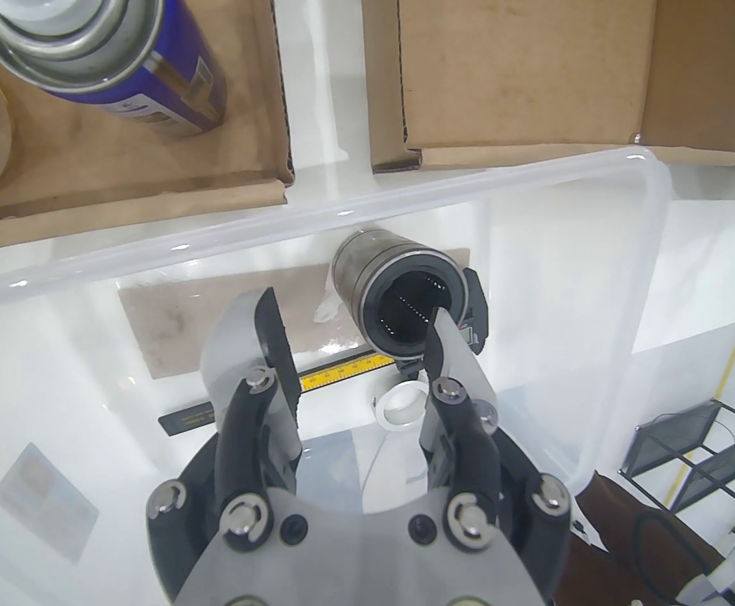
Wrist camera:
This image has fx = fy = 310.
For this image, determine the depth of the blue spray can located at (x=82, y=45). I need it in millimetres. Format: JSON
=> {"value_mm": 59}
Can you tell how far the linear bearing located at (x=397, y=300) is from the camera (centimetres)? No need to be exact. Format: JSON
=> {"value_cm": 14}
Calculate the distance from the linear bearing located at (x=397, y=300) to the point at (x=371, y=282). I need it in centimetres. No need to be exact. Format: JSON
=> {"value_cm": 2}
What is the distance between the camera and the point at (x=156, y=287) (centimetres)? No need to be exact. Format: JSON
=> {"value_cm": 17}
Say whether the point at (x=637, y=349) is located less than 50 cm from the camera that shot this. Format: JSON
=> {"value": true}
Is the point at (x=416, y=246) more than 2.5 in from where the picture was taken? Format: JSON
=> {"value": true}
